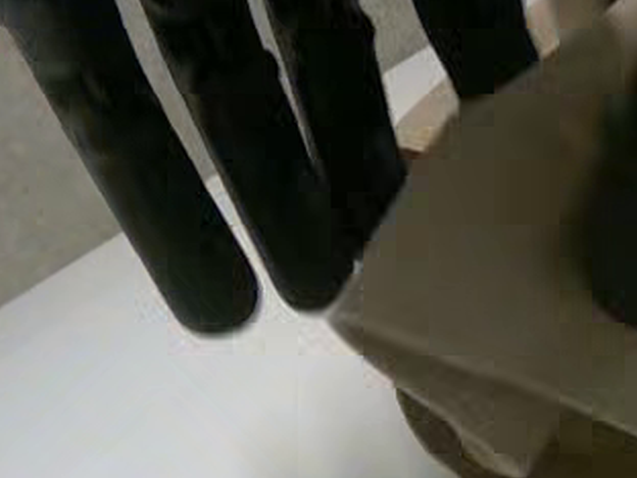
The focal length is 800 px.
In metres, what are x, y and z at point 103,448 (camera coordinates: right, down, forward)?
(-0.088, 0.086, 0.336)

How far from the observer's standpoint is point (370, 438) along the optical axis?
24.2 cm

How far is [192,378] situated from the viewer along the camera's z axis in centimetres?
34.8

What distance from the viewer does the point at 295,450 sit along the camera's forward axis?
0.846ft

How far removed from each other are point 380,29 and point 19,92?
293mm

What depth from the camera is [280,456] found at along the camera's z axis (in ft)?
0.852

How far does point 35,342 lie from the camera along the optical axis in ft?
1.759

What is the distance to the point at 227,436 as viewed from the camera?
11.38 inches

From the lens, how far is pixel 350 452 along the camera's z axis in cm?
24.1

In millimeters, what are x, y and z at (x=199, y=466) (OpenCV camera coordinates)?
(-41, 80, 281)

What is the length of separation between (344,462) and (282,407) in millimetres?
52

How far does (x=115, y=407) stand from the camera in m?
0.366

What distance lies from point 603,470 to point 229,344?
209mm

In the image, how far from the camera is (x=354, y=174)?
152mm

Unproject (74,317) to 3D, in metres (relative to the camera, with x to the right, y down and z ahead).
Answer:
(-0.155, 0.052, 0.539)
